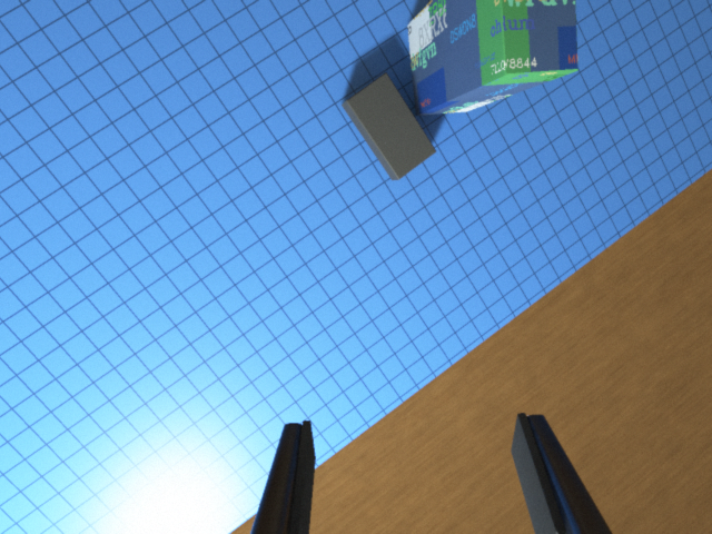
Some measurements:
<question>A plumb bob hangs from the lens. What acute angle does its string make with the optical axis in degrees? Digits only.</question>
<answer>14</answer>
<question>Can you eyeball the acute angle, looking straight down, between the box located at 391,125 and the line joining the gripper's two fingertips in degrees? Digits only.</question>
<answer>56</answer>
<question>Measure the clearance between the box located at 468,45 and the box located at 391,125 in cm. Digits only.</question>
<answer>0.9</answer>
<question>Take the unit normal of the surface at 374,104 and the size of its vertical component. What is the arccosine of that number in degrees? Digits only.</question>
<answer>0</answer>
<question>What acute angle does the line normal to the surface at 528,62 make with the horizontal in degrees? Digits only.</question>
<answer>90</answer>
